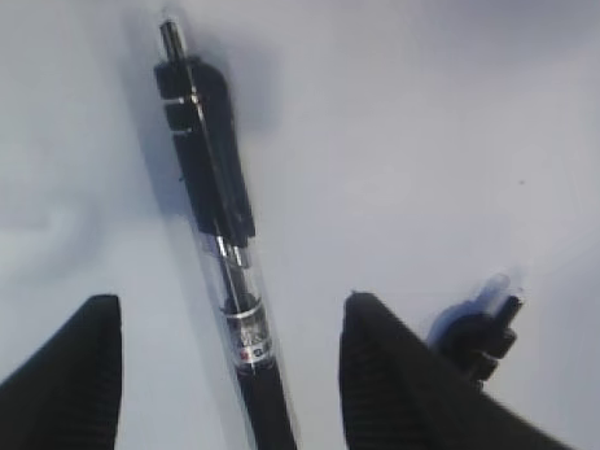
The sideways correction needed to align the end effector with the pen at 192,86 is 1 centimeter left.
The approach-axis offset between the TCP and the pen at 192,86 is 4 centimeters.
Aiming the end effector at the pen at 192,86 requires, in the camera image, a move up.
